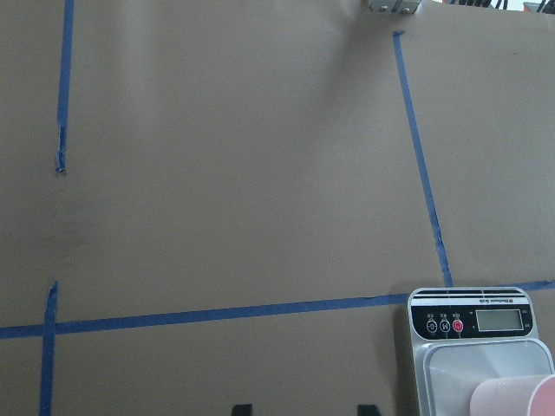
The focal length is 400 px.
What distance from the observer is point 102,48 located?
17.37 inches

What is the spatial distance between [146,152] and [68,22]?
6.91 inches

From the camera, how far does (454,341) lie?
405 mm

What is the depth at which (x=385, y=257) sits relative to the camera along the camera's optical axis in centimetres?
43.8

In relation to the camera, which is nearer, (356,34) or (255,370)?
(255,370)

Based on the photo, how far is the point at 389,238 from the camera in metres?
0.446

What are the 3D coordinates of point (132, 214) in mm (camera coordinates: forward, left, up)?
(396, 143, -4)

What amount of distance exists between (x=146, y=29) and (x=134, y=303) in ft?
1.005

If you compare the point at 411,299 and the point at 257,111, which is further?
the point at 257,111

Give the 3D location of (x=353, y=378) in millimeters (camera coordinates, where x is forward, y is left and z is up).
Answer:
(394, -74, -164)

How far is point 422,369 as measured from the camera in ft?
1.250

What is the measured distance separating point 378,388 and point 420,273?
0.129 meters

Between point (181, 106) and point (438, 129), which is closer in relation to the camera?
point (181, 106)

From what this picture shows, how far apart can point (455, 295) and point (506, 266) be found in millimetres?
95

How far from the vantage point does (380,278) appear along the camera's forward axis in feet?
1.410

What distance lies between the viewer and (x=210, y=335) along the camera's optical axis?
378 mm

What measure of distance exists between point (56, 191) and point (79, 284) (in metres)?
0.094

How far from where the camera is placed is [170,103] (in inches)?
17.28

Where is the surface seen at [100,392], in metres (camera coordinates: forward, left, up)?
(0.347, 0.153, -0.157)

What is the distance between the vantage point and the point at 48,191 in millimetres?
386

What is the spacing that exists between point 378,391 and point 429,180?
0.243 meters

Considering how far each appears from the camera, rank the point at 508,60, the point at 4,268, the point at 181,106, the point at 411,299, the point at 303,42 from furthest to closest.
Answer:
the point at 508,60 > the point at 303,42 > the point at 181,106 > the point at 411,299 > the point at 4,268

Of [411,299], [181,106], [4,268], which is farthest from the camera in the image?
[181,106]
